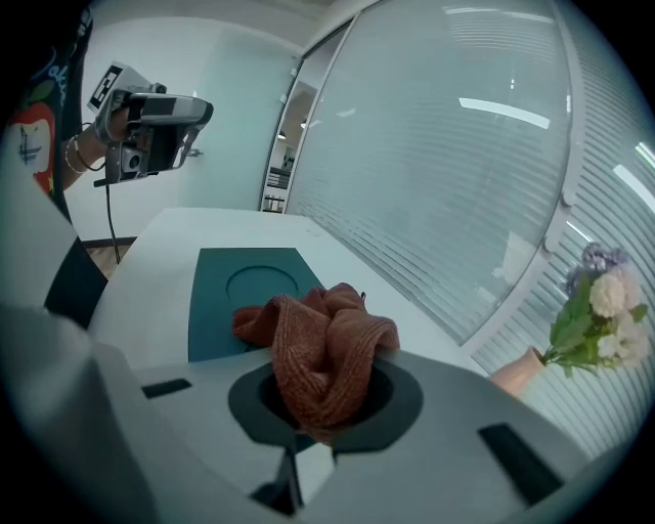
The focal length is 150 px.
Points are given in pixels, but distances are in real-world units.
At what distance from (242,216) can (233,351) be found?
51.3cm

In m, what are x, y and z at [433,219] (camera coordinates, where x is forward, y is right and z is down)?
(0.332, 0.255, -0.102)

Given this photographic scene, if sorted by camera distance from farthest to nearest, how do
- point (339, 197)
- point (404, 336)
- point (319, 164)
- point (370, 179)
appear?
point (319, 164)
point (339, 197)
point (370, 179)
point (404, 336)

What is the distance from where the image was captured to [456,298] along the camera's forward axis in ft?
0.958

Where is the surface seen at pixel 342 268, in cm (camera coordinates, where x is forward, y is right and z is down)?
(40.2, 3.3, 2.1)

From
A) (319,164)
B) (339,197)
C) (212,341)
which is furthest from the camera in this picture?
(319,164)

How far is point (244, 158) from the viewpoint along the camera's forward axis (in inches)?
50.20

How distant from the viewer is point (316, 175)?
70.6 cm

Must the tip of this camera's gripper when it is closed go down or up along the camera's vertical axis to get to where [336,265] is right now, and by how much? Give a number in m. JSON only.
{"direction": "up", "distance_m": 0.040}

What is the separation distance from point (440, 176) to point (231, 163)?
1.731m

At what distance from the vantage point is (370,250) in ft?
1.610

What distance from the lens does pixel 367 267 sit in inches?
17.95

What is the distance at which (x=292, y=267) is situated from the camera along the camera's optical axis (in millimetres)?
217

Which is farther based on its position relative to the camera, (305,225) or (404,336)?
(305,225)

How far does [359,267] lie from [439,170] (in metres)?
0.335

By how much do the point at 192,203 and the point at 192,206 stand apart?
1.26 inches

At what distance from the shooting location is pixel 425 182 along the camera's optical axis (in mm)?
336

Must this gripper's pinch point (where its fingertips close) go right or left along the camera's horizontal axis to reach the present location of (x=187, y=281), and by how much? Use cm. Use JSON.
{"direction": "left", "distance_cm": 22.4}

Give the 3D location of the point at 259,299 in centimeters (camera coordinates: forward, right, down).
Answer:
(15.4, -7.5, 4.1)

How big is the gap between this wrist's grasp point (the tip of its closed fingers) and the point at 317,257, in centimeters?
31.8

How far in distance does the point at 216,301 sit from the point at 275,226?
0.424 meters

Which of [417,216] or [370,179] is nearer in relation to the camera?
[417,216]

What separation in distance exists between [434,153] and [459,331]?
44.4 centimetres

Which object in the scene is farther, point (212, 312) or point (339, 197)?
point (339, 197)

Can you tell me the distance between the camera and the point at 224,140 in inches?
42.44

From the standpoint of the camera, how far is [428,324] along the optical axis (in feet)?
1.003

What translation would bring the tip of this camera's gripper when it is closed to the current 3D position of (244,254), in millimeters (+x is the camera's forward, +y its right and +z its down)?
(96, -115, -62)
